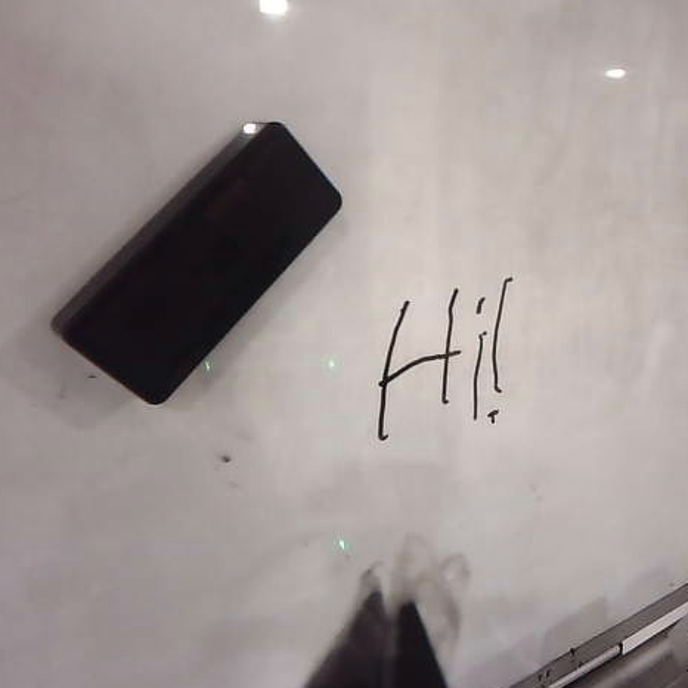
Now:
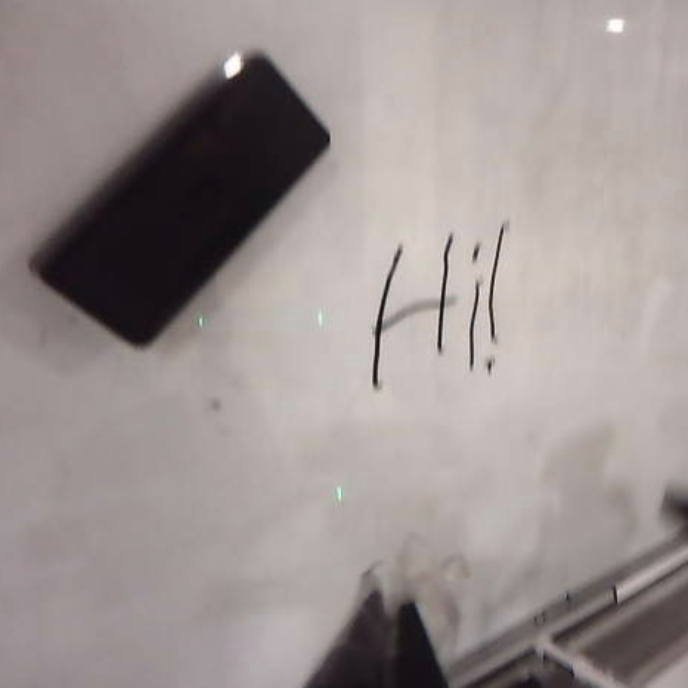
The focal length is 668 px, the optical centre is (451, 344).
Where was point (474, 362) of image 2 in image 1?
[478, 411]
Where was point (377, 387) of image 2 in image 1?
[382, 437]
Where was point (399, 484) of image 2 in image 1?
[404, 534]
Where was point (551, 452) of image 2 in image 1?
[555, 500]
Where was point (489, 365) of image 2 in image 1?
[492, 414]
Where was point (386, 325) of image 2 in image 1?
[391, 377]
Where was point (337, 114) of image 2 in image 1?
[348, 175]
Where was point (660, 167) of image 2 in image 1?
[659, 220]
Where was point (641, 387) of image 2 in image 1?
[644, 434]
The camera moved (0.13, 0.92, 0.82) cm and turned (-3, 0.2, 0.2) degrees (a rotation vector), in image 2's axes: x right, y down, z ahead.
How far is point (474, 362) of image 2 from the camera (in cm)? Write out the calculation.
Same point in image 1: (478, 411)
Lens distortion: small
Without the rotation = (478, 411) rotated by (3, -0.2, -0.2) degrees = (476, 376)
Shift in y = 376 - 362 = 14 px
Pixels from centre = 376 - 344 = 32 px
Depth = (focal length × move down - pixels from centre × move ahead) / shift = (668 × 0.92 - 32 × 0.82) / 14 = (614.56 - 26.24) / 14 = 588.32 / 14 = 42.0 cm
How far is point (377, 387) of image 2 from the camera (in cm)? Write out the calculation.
Same point in image 1: (382, 437)
Lens distortion: small
Without the rotation = (382, 437) rotated by (3, -0.2, -0.2) degrees = (380, 402)
Shift in y = 402 - 387 = 15 px
Pixels from centre = 402 - 344 = 58 px
Depth = (focal length × move down - pixels from centre × move ahead) / shift = (668 × 0.92 - 58 × 0.82) / 15 = (614.56 - 47.56) / 15 = 567 / 15 = 37.8 cm
